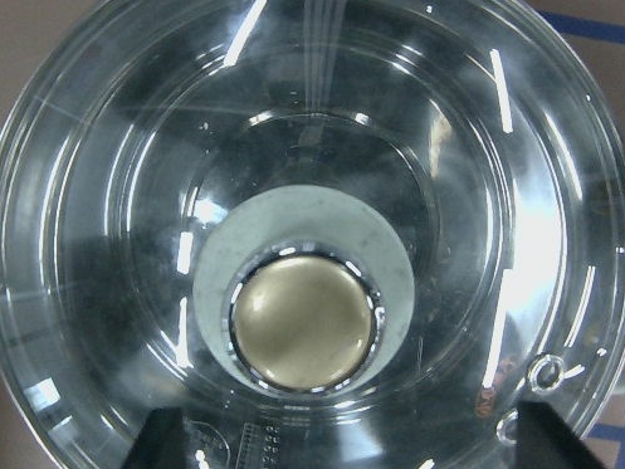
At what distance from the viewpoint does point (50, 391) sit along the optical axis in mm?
225

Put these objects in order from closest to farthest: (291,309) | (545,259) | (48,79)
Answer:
(291,309)
(48,79)
(545,259)

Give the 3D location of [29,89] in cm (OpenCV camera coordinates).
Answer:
(-9.9, -5.1, 20.2)

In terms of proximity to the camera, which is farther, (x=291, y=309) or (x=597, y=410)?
(x=597, y=410)

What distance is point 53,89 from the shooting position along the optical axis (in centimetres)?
20.6

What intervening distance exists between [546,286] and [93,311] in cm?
18.0

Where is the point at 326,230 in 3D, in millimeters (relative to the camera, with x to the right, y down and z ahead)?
(4, -1, 178)

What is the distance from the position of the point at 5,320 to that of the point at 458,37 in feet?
0.649

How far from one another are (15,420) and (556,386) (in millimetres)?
322

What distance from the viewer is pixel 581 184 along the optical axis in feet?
0.714

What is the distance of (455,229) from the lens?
9.50 inches

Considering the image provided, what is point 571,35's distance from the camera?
0.331 meters

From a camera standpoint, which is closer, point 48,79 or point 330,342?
point 330,342

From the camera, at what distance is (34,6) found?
328 millimetres

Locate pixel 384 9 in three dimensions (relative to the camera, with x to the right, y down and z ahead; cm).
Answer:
(2.6, -8.3, 21.2)

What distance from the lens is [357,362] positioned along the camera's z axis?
161mm

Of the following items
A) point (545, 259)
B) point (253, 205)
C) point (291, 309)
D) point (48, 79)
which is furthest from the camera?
point (545, 259)

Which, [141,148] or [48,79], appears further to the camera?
[141,148]

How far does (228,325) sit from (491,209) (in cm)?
12.5

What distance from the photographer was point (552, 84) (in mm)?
209

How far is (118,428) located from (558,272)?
0.603 feet

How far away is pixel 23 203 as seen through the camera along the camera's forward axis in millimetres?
216

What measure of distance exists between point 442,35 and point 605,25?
17.2 cm
